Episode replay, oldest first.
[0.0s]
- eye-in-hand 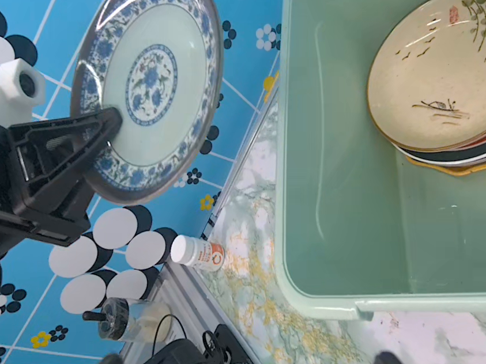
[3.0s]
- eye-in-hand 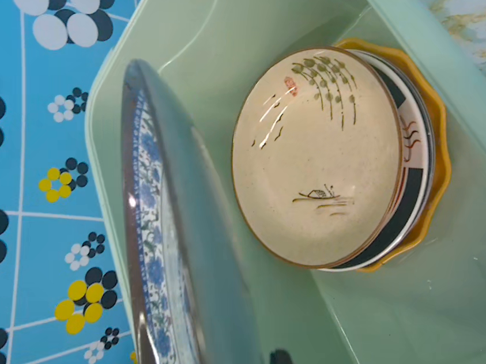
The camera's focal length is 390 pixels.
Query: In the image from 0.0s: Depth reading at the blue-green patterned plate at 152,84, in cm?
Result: Maybe 26.3 cm.
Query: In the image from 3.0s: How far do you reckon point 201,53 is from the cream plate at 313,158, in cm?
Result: My estimate is 13.2 cm.
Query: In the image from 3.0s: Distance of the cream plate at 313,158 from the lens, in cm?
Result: Looks like 34.1 cm.
